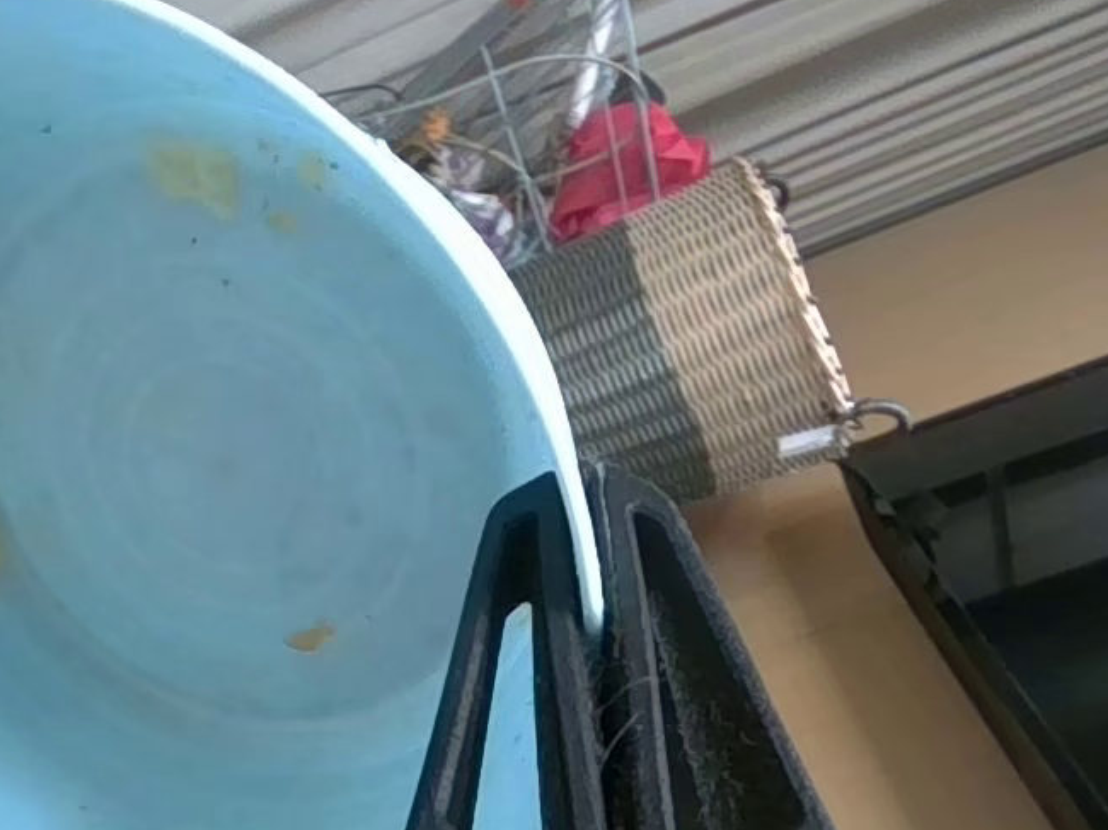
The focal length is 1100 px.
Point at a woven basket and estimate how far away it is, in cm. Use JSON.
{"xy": [711, 404], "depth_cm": 97.5}
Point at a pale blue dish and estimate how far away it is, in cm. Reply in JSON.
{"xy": [58, 382], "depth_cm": 15.9}
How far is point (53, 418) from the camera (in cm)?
16.2
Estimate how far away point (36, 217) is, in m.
0.143
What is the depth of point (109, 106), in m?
0.125
